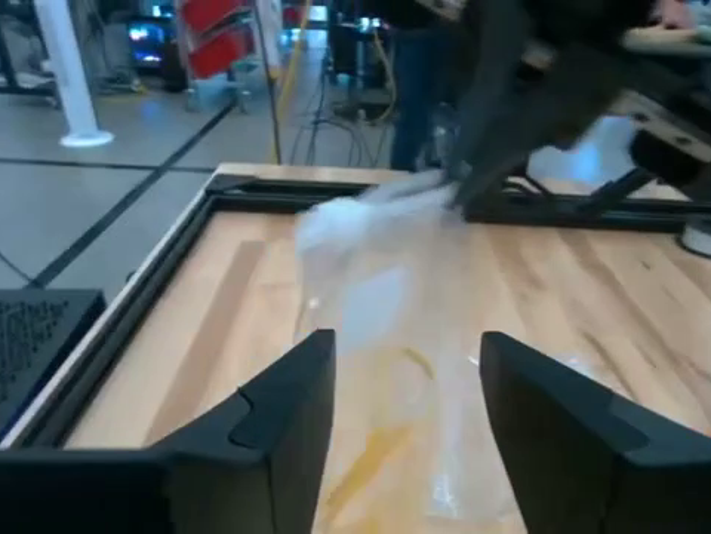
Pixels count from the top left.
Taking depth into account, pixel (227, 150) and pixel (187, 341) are 3.0 metres apart.
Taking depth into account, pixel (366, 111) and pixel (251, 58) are 1.0 metres apart.
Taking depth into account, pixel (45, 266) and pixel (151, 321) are 1.8 metres apart.
